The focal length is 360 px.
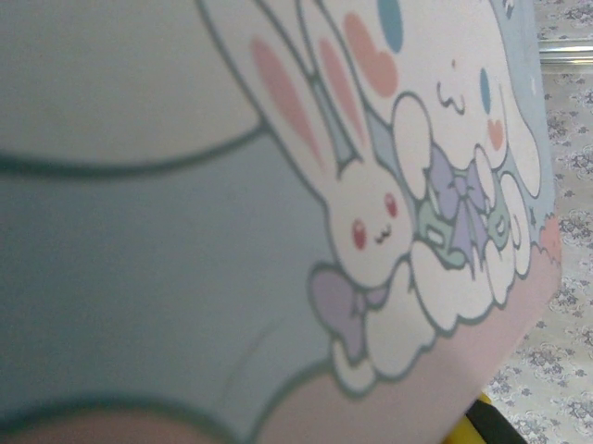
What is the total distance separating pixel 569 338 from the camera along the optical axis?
1.936 feet

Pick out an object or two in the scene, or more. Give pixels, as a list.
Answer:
- lilac bow (340, 300)

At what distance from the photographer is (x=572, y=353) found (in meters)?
0.585

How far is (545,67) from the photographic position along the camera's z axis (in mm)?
668

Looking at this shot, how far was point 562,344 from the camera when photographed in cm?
59.2

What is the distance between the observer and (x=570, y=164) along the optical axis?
2.071 ft

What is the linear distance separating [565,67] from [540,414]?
607 mm

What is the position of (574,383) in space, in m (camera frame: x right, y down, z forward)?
(0.439, 0.258, 0.577)

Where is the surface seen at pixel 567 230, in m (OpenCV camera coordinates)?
(0.457, 0.014, 0.616)

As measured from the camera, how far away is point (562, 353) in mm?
590

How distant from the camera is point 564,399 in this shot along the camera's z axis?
57.8cm

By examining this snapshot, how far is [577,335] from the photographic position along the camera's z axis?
1.921 ft
